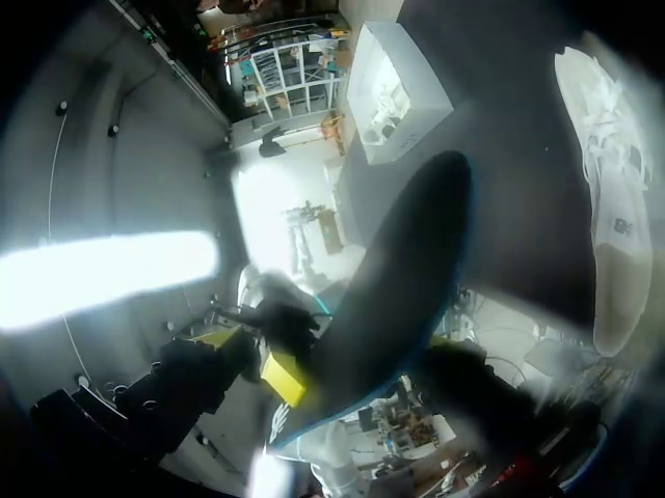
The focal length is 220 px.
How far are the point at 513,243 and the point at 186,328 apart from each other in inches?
153.31

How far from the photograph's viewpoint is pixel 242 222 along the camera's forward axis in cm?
465.6

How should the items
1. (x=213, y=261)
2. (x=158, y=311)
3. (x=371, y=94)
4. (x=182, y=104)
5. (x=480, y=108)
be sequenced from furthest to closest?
1. (x=213, y=261)
2. (x=182, y=104)
3. (x=158, y=311)
4. (x=371, y=94)
5. (x=480, y=108)

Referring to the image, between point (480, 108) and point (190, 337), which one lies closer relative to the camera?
point (480, 108)

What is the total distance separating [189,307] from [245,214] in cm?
239.7

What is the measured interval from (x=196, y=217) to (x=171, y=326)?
2.090 metres

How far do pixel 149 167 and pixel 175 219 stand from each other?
1.017 meters

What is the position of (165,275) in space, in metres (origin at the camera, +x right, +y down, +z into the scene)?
(-2.412, 0.354, 2.656)

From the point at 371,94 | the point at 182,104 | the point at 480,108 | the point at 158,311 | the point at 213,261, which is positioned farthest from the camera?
the point at 213,261

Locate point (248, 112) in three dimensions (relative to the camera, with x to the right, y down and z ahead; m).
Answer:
(-1.943, -3.518, 4.479)

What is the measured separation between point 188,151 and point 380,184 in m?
3.965

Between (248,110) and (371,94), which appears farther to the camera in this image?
(248,110)

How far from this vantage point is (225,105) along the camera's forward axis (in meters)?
4.021

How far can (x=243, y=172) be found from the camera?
4.576 metres

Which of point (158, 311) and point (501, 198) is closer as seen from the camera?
point (501, 198)

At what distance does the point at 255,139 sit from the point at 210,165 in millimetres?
1222

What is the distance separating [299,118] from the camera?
4.437 meters

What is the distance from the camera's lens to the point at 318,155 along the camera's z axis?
4555 mm

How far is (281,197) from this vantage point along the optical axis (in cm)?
462.4

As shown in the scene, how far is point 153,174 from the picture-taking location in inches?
92.18

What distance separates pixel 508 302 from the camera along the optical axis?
305 mm

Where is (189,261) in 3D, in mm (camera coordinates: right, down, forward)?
(-2406, 176, 3346)

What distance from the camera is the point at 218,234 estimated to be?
14.730 feet
